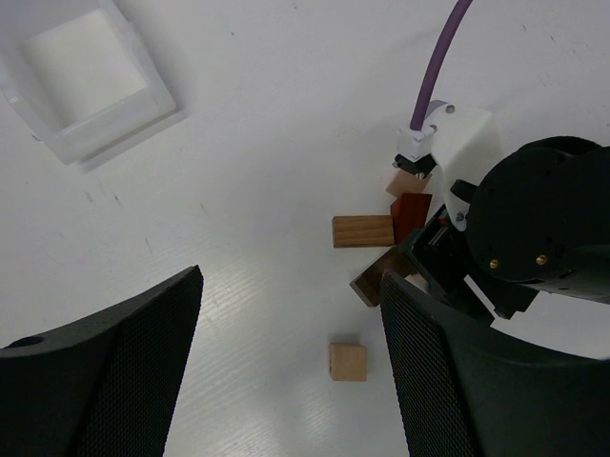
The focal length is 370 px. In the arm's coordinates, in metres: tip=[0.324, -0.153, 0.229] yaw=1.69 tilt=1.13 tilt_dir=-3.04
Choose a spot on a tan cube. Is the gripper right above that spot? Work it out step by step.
Tan cube: pixel (348, 357)
Where the gripper would land: (288, 305)
Gap right in the image ≈ 0.054 m
Gap up in the image ≈ -0.046 m
Image right, in the arm's axes = (cos(yaw), sin(yaw)) = (cos(1.69), sin(1.69)) = (-0.119, 0.993)
Image up, in the arm's axes = (-sin(yaw), cos(yaw)) = (-0.993, -0.119)
Move = gap right × image right + gap up × image up = 0.054 × (-0.119, 0.993) + (-0.046) × (-0.993, -0.119) = (0.039, 0.059) m
Target = tip + move = (0.324, -0.153) + (0.039, 0.059) = (0.363, -0.094) m
Length of the move = √(0.039² + 0.059²) = 0.071 m
Lined up (within 0.02 m)? 0.071 ≥ 0.02, so no
